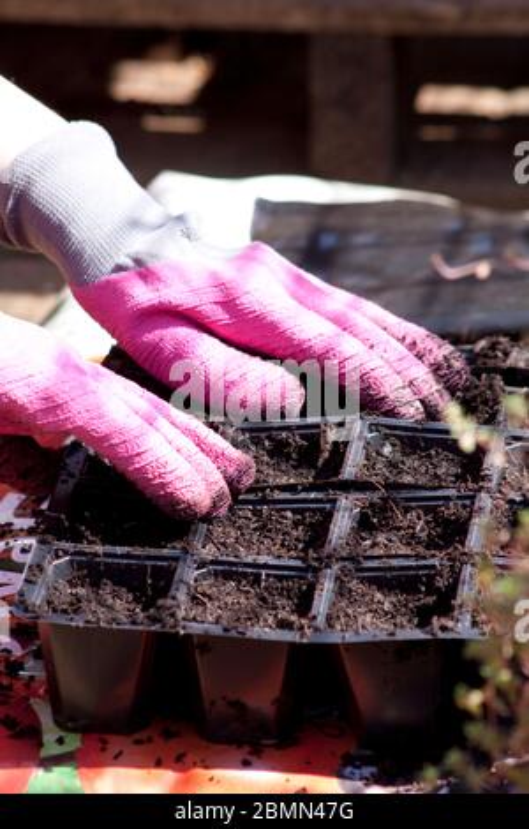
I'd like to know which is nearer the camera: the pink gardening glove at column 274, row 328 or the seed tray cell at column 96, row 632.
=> The seed tray cell
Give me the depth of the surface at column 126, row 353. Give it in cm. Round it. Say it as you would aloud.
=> One hundred six centimetres
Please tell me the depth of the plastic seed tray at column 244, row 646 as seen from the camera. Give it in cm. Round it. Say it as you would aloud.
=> Eighty-seven centimetres
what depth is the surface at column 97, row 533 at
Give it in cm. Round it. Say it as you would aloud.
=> Ninety-three centimetres
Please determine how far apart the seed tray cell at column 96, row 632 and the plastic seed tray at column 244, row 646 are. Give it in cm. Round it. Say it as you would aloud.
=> Five centimetres
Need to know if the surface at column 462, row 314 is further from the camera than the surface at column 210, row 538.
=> Yes
